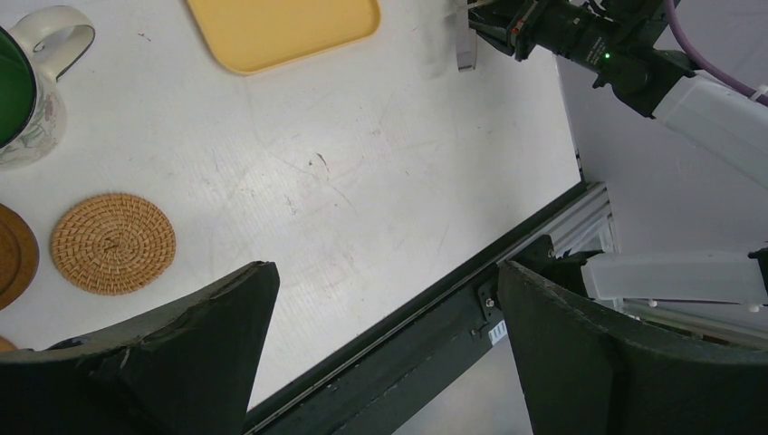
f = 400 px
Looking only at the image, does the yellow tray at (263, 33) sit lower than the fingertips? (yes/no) No.
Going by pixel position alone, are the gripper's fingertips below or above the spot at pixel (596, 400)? The gripper's fingertips appear above the spot at pixel (596, 400) in the frame.
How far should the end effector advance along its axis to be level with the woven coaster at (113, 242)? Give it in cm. I'd say 14.1 cm.
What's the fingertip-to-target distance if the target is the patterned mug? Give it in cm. Estimated at 27.6 cm.
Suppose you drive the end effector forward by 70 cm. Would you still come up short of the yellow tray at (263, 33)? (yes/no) No
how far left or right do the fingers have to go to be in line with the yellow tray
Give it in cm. Roughly 14.1 cm to the left.
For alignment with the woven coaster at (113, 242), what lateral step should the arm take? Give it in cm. 26.4 cm to the left, approximately.
